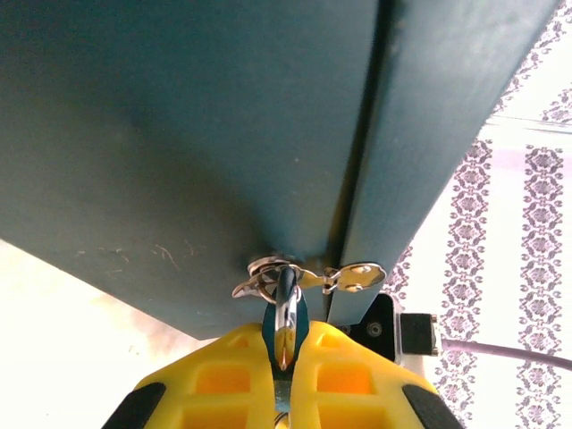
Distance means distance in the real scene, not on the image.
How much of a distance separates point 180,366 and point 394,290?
0.67 m

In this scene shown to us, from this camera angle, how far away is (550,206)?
2.248 ft

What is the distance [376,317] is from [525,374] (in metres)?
0.59

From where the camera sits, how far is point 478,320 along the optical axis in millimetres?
643

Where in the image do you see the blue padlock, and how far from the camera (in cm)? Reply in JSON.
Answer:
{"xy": [284, 324], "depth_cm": 7.4}

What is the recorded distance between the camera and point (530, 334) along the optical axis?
0.62 meters

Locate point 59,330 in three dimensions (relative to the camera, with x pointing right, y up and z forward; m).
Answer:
(-0.086, -0.044, 0.136)

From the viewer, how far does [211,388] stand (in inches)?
2.81

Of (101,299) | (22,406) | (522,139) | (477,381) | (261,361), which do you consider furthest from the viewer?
(522,139)

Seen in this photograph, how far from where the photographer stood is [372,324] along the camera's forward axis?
0.20 meters

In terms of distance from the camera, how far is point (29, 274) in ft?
0.39

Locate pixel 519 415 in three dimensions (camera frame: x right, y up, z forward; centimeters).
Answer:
(40.8, -33.6, 59.2)

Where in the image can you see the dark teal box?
(180, 134)

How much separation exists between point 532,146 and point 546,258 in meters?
0.24

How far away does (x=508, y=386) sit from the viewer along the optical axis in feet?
1.99

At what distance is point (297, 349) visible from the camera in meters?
0.08

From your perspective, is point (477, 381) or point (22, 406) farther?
point (477, 381)

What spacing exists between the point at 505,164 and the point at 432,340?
675 mm

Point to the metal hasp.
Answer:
(308,276)

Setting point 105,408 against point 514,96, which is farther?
point 514,96
